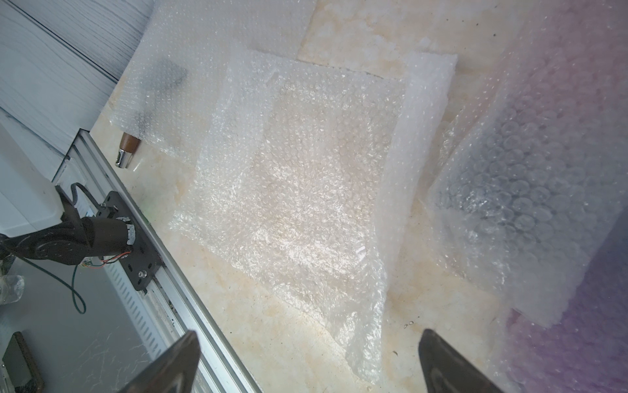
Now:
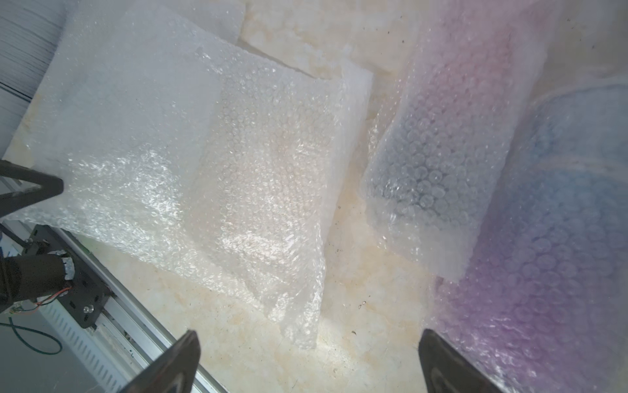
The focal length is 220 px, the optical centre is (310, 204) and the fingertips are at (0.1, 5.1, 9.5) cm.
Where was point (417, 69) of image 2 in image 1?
[523, 64]
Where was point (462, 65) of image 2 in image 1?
[594, 60]
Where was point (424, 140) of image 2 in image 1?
[528, 149]
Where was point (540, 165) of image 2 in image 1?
out of view
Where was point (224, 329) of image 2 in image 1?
[258, 318]
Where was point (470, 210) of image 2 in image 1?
[583, 241]
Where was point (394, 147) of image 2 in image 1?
[483, 154]
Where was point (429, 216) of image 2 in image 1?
[525, 241]
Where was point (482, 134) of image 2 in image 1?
[614, 148]
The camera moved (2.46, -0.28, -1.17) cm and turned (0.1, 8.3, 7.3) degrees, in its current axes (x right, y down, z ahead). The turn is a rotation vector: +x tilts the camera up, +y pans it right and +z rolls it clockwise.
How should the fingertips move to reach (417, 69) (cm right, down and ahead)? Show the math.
Same point in image 1: (523, 64)
Lens distortion: small
With the camera's turn undone = (523, 64) rotated by (-0.1, -8.3, -7.3) degrees = (452, 59)
Disparity in x = 452 - 417 = 35 px
Pixels from centre = 452 - 310 = 142 px
Depth = (focal length * move right - pixels from centre * move ahead) / disparity = (220 * 2.46 - 142 * (-1.17)) / 35 = (541.2 - (-166.14)) / 35 = 707.34 / 35 = 20.2 cm
Right of the camera ≈ 9.8 cm
Down from the camera ≈ -11.6 cm
From the fingertips = (right, down, depth) - fingertips = (9.8, -11.6, 20.2) - (0.1, 5.1, 9.5) = (9.7, -16.7, 10.7) cm
Between the fingers? no
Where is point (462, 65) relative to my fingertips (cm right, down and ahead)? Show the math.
Same point in image 1: (594, 60)
Lens distortion: small
With the camera's turn undone = (594, 60) rotated by (-0.1, -8.3, -7.3) degrees = (505, 53)
Disparity in x = 505 - 462 = 43 px
Pixels from centre = 505 - 310 = 195 px
Depth = (focal length * move right - pixels from centre * move ahead) / disparity = (220 * 2.46 - 195 * (-1.17)) / 43 = (541.2 - (-228.15)) / 43 = 769.35 / 43 = 17.9 cm
Right of the camera ≈ 12.4 cm
Down from the camera ≈ -10.5 cm
From the fingertips = (right, down, depth) - fingertips = (12.4, -10.5, 17.9) - (0.1, 5.1, 9.5) = (12.3, -15.6, 8.4) cm
Between the fingers? no
